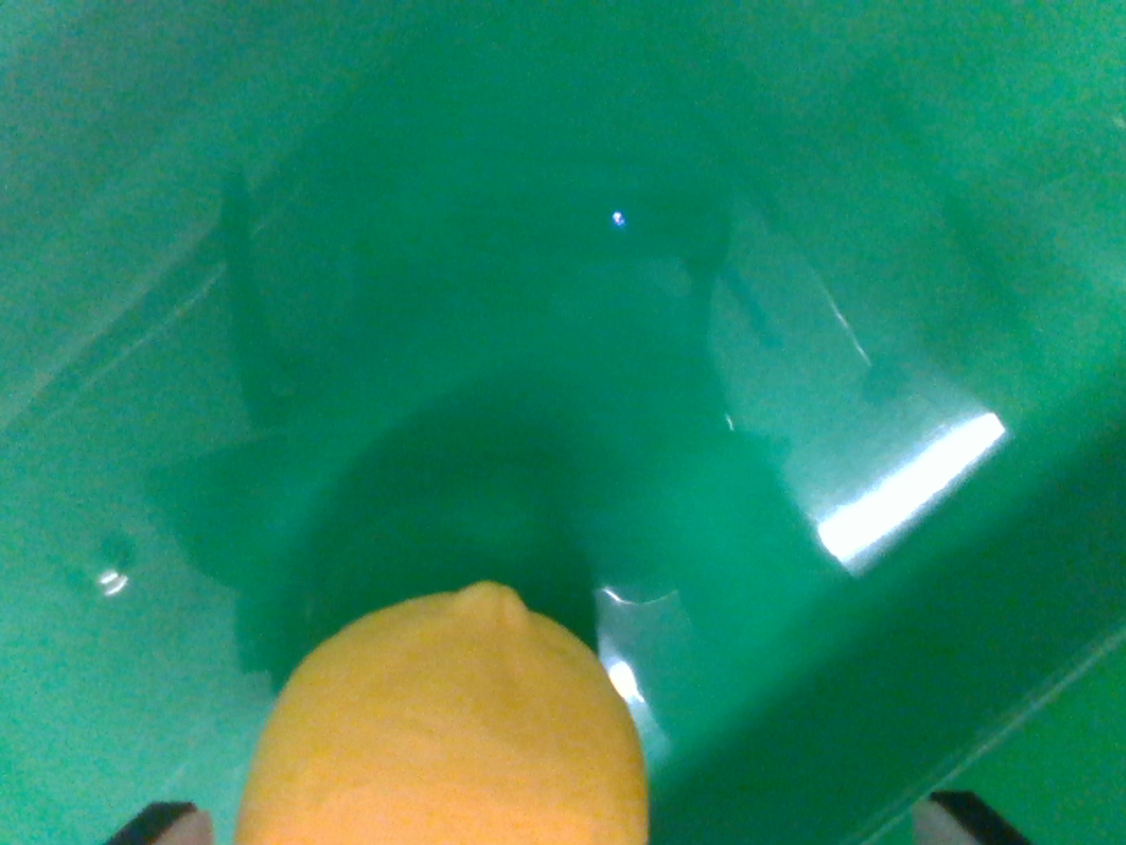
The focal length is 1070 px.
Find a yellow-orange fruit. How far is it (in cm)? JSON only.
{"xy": [444, 731], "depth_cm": 12.2}
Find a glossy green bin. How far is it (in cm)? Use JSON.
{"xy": [528, 264], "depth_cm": 15.8}
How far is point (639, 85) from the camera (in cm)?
15.4
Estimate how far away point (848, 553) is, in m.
0.173
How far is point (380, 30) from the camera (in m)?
0.149
